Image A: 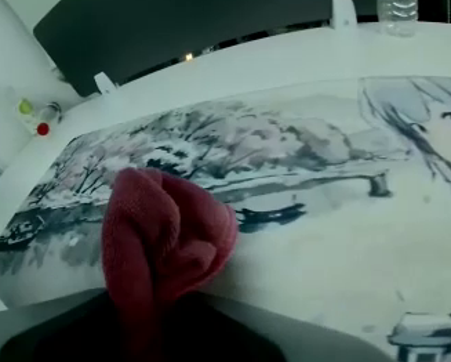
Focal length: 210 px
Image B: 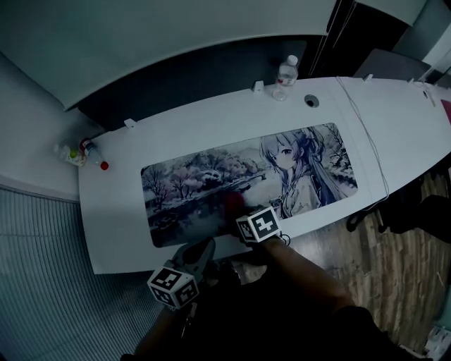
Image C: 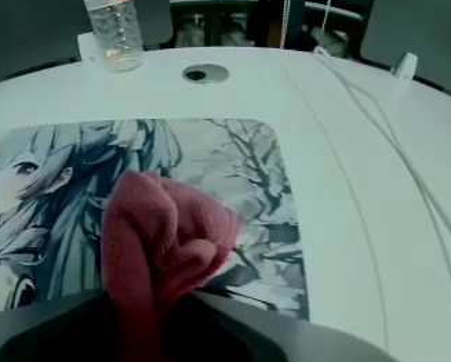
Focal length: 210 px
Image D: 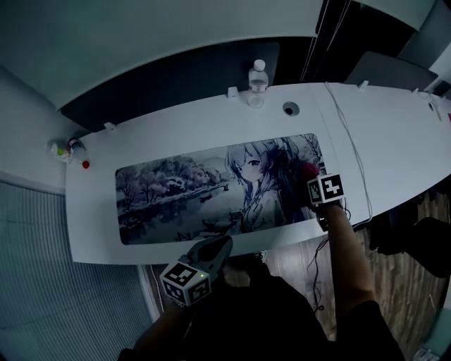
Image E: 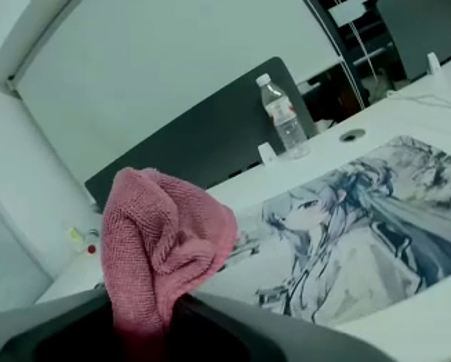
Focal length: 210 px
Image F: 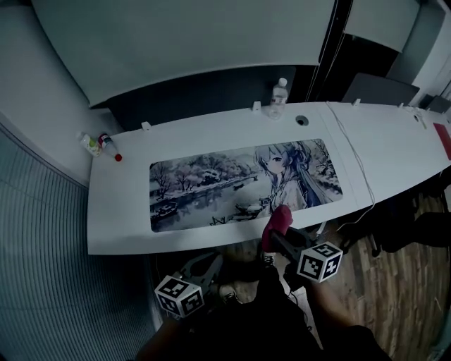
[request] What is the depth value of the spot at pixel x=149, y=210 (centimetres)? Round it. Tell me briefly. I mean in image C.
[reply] It's roughly 9 cm from the lens.
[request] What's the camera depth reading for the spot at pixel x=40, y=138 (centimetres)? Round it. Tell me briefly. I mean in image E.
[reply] Roughly 78 cm from the viewpoint.
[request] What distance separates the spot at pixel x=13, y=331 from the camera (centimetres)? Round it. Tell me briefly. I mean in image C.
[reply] I'd say 3 cm.
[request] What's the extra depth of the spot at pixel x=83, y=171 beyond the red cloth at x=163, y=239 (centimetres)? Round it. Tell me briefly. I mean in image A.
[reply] 14 cm more distance.
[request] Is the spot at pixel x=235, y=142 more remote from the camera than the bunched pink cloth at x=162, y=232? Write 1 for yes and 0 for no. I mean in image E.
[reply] 1
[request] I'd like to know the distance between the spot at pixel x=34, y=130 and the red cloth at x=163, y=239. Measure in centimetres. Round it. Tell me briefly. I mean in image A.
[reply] Looks like 68 cm.
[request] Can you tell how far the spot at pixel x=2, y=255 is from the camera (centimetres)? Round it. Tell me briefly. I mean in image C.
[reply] I'd say 10 cm.
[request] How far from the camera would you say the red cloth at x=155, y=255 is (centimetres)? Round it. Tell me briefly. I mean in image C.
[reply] Close to 9 cm.
